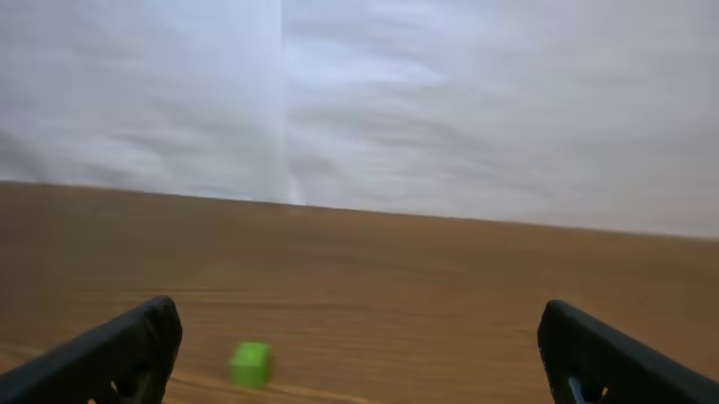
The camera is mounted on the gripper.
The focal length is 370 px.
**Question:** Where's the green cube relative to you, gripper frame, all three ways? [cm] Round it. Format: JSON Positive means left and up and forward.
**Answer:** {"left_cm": 10, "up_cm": -20, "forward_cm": 15}

